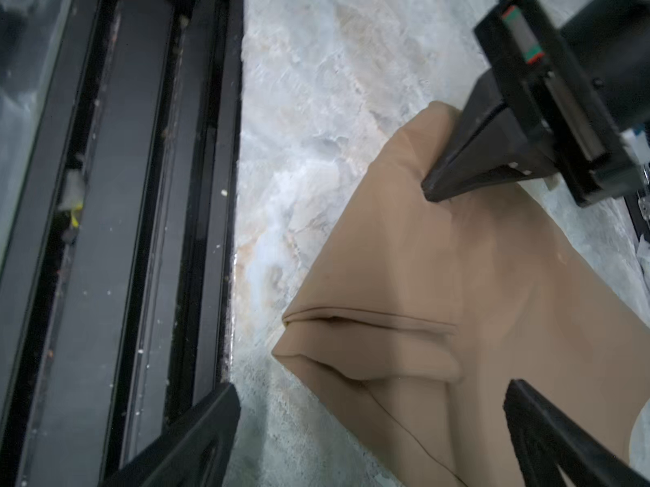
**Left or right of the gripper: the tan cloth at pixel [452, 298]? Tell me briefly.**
Going by the photo, right.

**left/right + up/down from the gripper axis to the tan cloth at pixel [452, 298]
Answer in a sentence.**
The gripper should go 57 mm right and 23 mm down.

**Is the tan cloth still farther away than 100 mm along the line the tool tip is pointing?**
no

